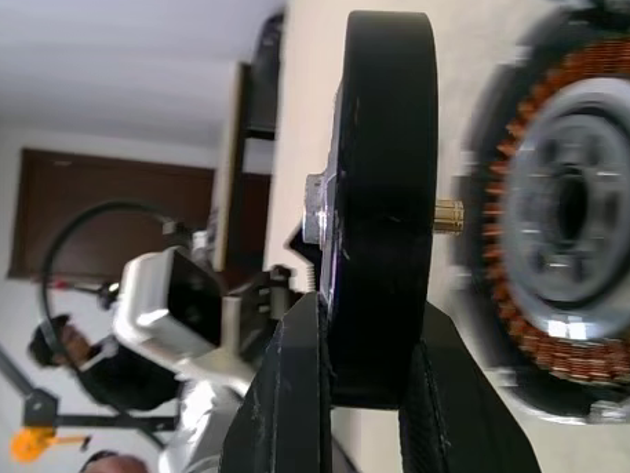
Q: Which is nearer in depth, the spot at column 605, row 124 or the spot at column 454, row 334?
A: spot at column 454, row 334
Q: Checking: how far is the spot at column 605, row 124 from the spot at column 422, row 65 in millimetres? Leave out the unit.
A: 57
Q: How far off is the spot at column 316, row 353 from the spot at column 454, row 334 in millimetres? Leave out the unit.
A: 22
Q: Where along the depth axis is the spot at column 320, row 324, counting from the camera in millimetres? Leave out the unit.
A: 84
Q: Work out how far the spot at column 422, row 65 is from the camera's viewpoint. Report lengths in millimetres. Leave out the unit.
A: 83
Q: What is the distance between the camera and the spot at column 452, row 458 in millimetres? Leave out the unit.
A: 64
